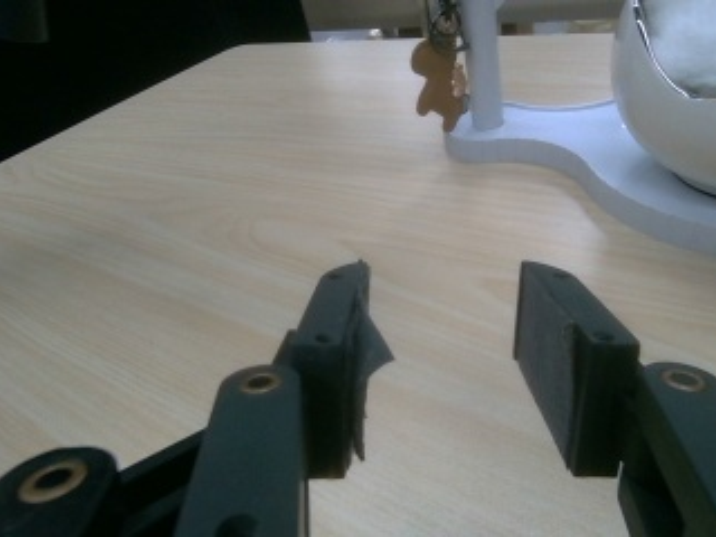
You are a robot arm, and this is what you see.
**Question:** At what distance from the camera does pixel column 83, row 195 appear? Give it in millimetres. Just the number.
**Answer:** 399

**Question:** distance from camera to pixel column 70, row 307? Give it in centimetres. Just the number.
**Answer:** 28.3

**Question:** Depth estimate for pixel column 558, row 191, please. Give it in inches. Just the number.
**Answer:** 10.1

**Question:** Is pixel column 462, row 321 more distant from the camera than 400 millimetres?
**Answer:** No

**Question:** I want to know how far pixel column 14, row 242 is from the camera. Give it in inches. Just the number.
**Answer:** 14.3

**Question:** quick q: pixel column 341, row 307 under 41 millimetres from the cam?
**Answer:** No

